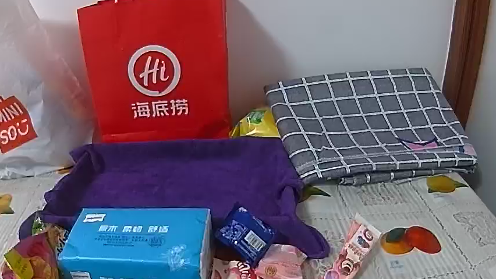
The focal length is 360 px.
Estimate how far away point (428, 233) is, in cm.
43.3
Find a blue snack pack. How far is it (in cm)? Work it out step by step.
Location: (241, 232)
Opposite edges: (225, 220), (266, 250)
Span in pixels = √((266 - 225)² + (250 - 220)²) = 51 px
Actual span ≈ 5.6 cm
Depth = focal length × actual span / span in pixels = 360 × 5.6 / 51 = 39.5 cm
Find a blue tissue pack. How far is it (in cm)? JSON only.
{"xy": [154, 255], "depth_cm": 32.4}
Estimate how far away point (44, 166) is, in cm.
55.5
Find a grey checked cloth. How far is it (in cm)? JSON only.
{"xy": [361, 126], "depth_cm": 59.0}
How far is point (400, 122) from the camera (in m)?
0.60
